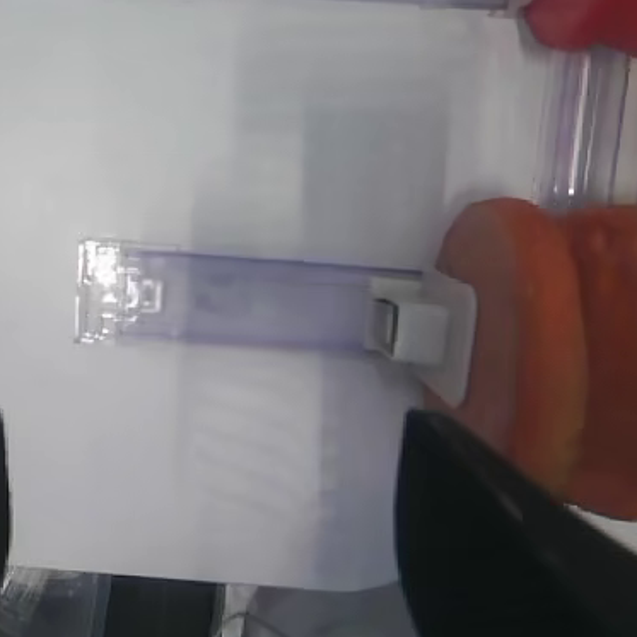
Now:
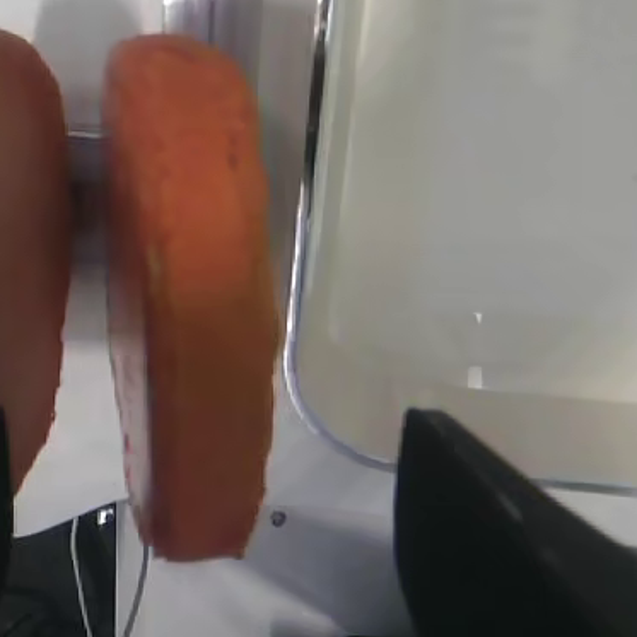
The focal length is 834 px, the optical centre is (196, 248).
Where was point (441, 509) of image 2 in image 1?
on the gripper
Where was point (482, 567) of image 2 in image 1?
on the gripper
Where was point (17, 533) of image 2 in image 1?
[379, 585]
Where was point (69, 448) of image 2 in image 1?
hidden
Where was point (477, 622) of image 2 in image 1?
on the gripper
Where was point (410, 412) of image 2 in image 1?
on the gripper
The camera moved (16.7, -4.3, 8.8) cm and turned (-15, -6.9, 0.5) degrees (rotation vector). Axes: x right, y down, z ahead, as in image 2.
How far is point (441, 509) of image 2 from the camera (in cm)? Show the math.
In image 1: it moves with the camera, so can't triangulate
Estimated depth ≈ 9.9 cm
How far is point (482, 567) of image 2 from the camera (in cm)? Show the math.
In image 1: it moves with the camera, so can't triangulate
Estimated depth ≈ 8.8 cm
